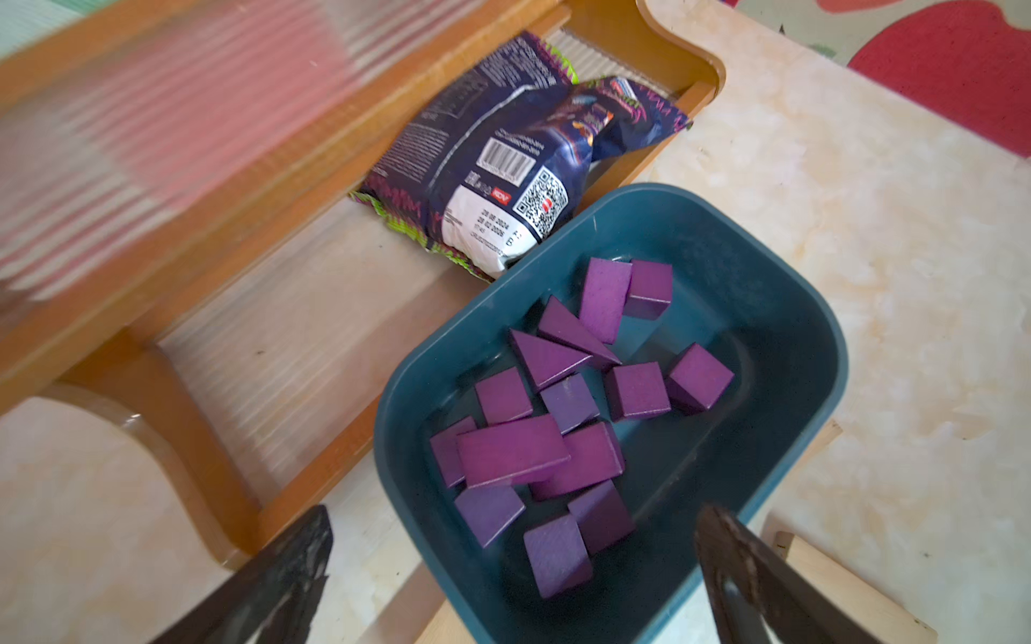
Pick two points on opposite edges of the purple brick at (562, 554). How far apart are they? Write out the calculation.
True size ≈ 3.1 cm
Endpoints: (531, 566), (584, 546)
Size in pixels = √((584 - 531)² + (566 - 546)²) = 57 px
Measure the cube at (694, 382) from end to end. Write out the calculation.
True size ≈ 3.7 cm
Endpoints: (676, 405), (715, 358)
Size in pixels = √((715 - 676)² + (405 - 358)²) = 61 px
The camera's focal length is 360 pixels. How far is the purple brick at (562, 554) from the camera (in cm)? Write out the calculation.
Distance from the camera = focal length × true size / size in pixels = 360 × 3.1 / 57 = 19.6 cm
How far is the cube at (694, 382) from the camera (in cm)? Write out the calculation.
Distance from the camera = focal length × true size / size in pixels = 360 × 3.7 / 61 = 21.8 cm
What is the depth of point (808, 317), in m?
0.204
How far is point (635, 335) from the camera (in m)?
0.264
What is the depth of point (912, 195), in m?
0.304
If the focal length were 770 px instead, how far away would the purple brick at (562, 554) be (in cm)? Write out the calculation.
Distance from the camera = focal length × true size / size in pixels = 770 × 3.1 / 57 = 41.9 cm
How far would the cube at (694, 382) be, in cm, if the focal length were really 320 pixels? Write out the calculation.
Distance from the camera = focal length × true size / size in pixels = 320 × 3.7 / 61 = 19.4 cm
